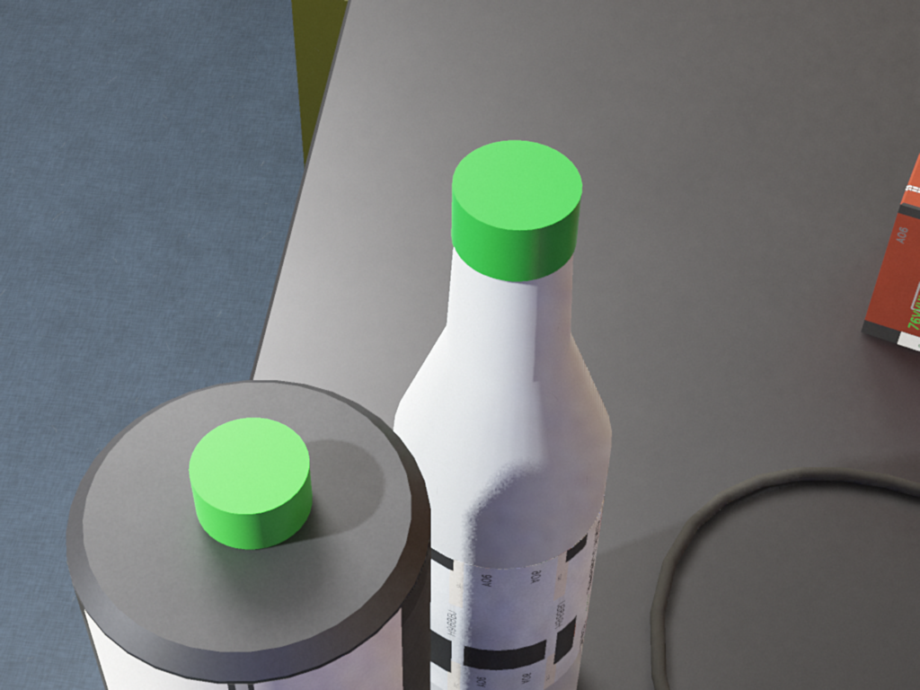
The cap at (252, 482) is how far from the bottle at (509, 432) in millimetres?
Answer: 110 mm
Could you check if the spot at (525, 635) is closer to the camera than 1000 mm?
Answer: yes
whether the cap at (252, 482) is farther from the viewer than the bottle at (509, 432)
Answer: no
From the spot at (414, 445), how far is the spot at (295, 536) in millimetres?
Answer: 110 mm
What distance separates the spot at (295, 536) from the camera in millimetres?
Answer: 321 mm
